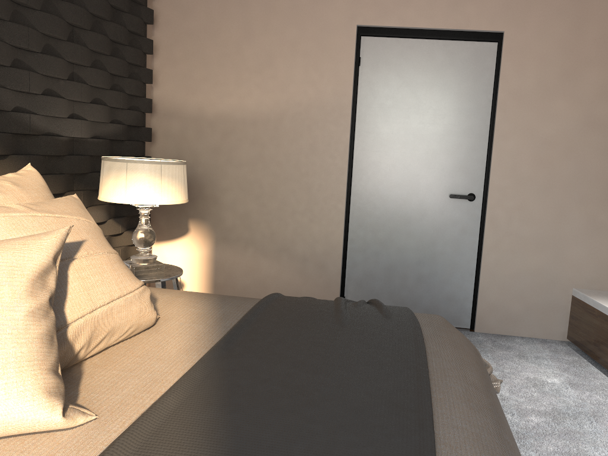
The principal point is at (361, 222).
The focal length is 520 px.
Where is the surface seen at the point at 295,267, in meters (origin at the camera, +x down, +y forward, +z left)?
(0.33, 3.85, 0.48)

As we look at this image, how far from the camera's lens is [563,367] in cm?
320

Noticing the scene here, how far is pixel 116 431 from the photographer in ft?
3.49

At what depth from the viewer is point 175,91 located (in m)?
3.79

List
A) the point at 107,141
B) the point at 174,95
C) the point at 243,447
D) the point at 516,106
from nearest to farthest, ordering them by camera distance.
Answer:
the point at 243,447 → the point at 107,141 → the point at 516,106 → the point at 174,95

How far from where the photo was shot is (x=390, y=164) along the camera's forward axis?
3741 mm

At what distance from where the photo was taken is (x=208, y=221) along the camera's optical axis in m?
3.88

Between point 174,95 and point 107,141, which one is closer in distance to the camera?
point 107,141

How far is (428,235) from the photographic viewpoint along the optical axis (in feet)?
12.4

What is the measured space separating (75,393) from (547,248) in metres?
3.13

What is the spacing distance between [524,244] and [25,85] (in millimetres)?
3078

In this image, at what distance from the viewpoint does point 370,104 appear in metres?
3.71

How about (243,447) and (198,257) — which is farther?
(198,257)

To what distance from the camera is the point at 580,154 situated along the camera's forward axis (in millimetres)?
3541

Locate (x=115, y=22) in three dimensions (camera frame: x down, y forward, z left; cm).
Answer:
(-123, 321, 151)

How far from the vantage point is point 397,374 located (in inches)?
55.9

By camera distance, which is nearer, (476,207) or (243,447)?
(243,447)

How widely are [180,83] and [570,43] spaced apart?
2.72 metres

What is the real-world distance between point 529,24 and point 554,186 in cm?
110

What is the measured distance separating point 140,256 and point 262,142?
4.16 feet

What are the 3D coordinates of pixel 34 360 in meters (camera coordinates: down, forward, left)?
(0.27, 1.02, 0.64)

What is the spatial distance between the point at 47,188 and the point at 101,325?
75cm

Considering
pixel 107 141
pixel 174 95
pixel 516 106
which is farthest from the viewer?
pixel 174 95
